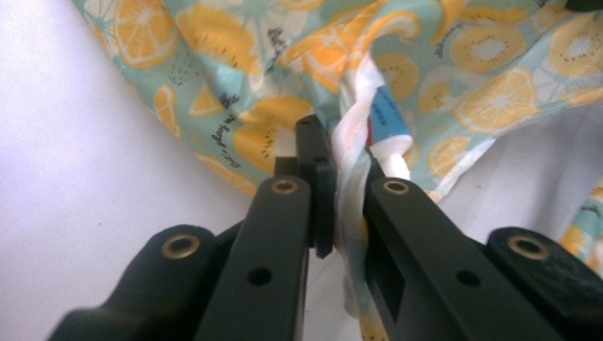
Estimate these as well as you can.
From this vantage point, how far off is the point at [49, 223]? Approximately 0.159 m.
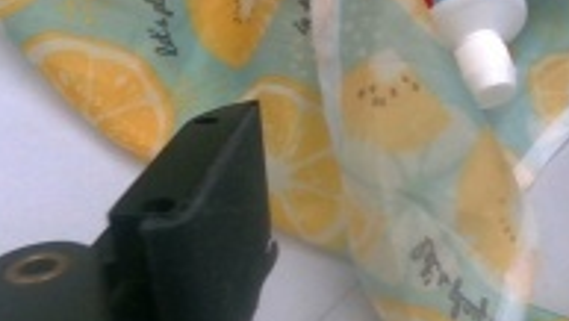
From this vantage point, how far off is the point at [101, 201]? Approximately 0.187 m.
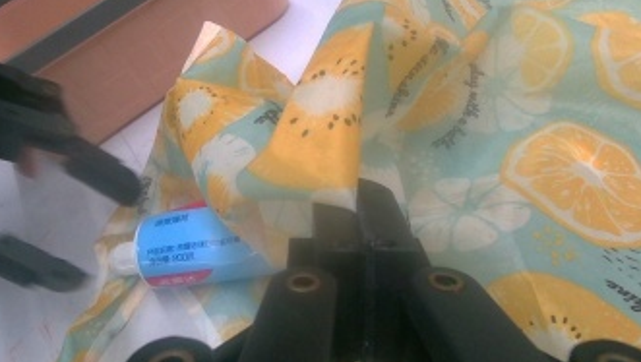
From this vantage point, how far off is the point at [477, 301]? Approximately 0.066 m.
